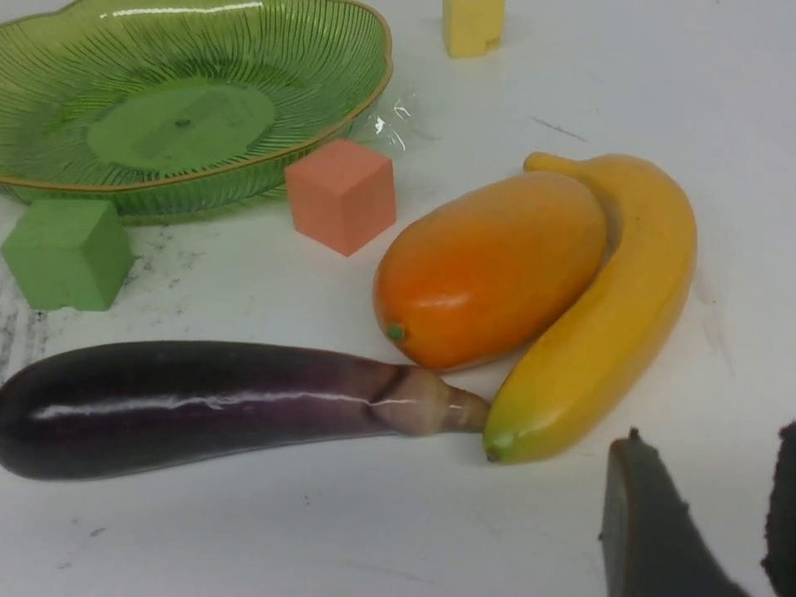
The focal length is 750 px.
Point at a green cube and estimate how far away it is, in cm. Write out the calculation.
Pixel: (66, 252)
Opposite edges: (68, 200), (68, 307)
Span in the image = 307 − 200 = 107 px
Real span ≈ 4.6 cm
Distance from the camera = focal length × real span ÷ span in the image = 750 × 4.6 ÷ 107 = 32.2 cm
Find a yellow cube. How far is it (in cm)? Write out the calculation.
Pixel: (473, 27)
Opposite edges: (443, 29), (502, 29)
Span in the image = 502 − 443 = 59 px
Real span ≈ 3.8 cm
Distance from the camera = focal length × real span ÷ span in the image = 750 × 3.8 ÷ 59 = 48.3 cm
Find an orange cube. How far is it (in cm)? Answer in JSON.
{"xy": [342, 194], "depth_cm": 32.5}
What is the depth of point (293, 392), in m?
0.246
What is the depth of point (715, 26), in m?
0.517
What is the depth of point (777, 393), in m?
0.282
